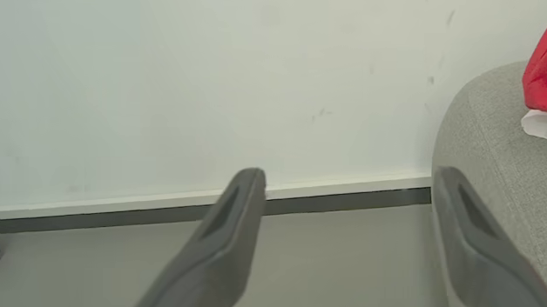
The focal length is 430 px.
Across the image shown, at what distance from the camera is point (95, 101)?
77.3 cm

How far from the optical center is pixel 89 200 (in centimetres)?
90.3

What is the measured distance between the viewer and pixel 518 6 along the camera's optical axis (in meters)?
0.533

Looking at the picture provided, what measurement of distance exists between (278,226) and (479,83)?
0.481 meters

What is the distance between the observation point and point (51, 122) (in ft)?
2.680

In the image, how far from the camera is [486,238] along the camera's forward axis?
0.077 meters

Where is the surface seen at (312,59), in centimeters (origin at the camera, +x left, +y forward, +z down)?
(-6.0, 64.7, -14.3)

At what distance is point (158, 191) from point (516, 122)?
0.677 meters

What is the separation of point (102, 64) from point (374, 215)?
0.521 metres

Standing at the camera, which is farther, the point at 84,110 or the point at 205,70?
the point at 84,110

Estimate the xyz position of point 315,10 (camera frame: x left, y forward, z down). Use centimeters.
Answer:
(-6.1, 60.7, -20.5)

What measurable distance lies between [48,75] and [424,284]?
2.278 feet

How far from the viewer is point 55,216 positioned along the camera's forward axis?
94.1 centimetres

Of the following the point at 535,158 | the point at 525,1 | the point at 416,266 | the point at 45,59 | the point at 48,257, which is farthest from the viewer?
the point at 48,257

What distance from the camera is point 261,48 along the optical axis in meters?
0.657

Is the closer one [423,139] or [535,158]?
[535,158]

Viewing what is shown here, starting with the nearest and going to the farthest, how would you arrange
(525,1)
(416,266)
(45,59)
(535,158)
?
(535,158)
(525,1)
(416,266)
(45,59)

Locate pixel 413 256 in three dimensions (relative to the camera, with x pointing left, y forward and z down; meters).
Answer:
(-0.231, 0.665, 0.172)

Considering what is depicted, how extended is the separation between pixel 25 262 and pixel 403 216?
738 mm

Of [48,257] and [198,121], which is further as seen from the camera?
[48,257]

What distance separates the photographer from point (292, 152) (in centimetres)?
74.8

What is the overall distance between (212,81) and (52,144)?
343mm

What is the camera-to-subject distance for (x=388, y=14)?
0.585 meters
